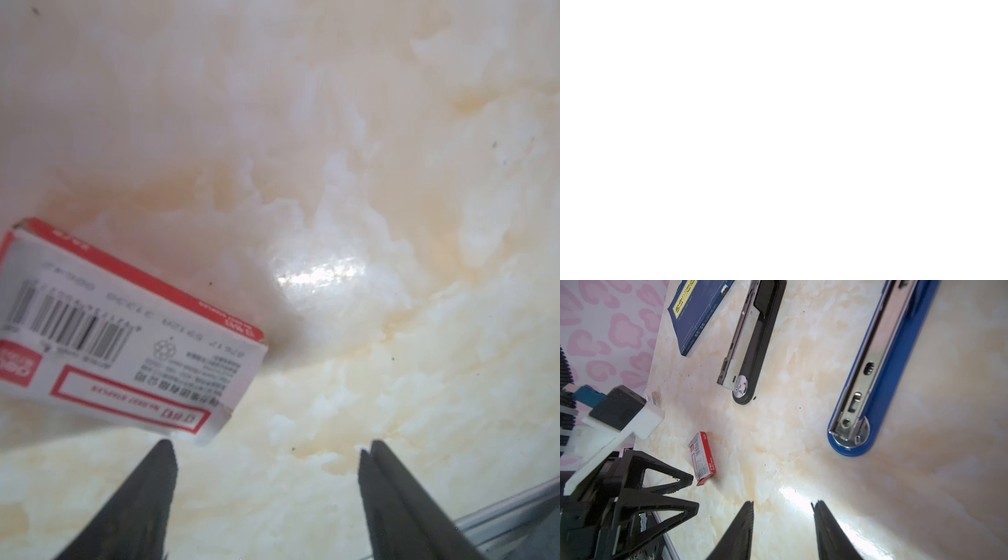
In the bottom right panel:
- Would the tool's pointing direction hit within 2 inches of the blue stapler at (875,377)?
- No
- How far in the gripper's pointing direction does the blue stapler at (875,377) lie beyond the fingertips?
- Approx. 1.7 inches
